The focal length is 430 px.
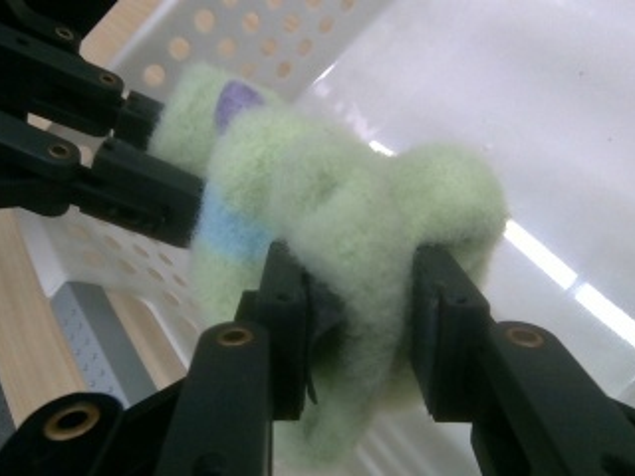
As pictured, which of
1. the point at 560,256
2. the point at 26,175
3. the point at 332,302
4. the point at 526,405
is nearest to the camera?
the point at 526,405

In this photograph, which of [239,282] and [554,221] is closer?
[239,282]

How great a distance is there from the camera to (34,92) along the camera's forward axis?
0.131 m

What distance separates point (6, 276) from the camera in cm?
27.9

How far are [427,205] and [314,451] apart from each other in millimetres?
54

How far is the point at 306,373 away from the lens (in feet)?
0.251

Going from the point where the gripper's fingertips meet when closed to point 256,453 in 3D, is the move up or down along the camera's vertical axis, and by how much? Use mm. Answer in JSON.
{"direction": "down", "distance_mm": 16}

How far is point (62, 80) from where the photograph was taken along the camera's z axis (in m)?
0.129

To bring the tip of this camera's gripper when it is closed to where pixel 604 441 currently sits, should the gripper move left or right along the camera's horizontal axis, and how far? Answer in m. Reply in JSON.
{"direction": "right", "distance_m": 0.024}

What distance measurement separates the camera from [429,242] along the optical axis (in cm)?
8.9

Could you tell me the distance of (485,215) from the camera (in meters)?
0.089

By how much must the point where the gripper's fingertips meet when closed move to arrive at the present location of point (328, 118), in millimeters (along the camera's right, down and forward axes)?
(-2, -68, 108)

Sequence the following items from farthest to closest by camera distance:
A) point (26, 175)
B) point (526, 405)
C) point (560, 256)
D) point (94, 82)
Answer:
1. point (560, 256)
2. point (94, 82)
3. point (26, 175)
4. point (526, 405)

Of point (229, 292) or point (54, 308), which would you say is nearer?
point (229, 292)

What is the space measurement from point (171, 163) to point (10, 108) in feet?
0.183

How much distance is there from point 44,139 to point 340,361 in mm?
89

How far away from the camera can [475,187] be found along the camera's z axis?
8.7 centimetres

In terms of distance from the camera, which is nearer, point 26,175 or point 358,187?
point 358,187

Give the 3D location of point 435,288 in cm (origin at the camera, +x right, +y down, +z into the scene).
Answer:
(2.0, 0.9, 7.5)

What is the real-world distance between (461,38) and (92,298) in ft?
0.638

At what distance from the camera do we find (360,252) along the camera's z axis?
79mm

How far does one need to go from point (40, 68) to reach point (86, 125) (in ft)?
0.065

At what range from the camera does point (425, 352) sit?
0.076 m

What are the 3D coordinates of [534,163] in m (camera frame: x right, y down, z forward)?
(0.088, -0.030, 0.176)

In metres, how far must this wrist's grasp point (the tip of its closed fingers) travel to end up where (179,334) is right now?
0.078

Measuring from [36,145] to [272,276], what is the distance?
0.071m

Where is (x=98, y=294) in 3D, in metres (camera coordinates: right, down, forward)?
(-0.074, 0.019, 0.144)
